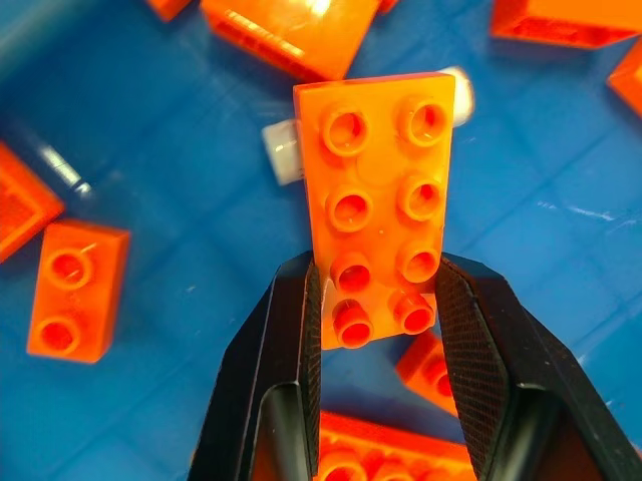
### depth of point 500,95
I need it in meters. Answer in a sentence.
Measured from the camera, point 500,95 is 0.11 metres away.

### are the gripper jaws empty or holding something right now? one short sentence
The jaws are holding an orange brick.

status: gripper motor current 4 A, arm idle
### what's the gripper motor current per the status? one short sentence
The gripper motor current is 4 A.

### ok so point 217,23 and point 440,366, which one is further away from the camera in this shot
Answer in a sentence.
Depth comparison of point 217,23 and point 440,366: the farther is point 440,366.

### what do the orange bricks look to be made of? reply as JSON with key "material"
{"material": "plastic"}

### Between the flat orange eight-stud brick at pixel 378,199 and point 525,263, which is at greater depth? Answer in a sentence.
Of the flat orange eight-stud brick at pixel 378,199 and point 525,263, the one farther from the camera is point 525,263.

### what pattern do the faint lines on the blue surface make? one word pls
Grid

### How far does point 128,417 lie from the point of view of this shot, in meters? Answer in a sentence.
The estimated depth of point 128,417 from the camera is 0.11 metres.

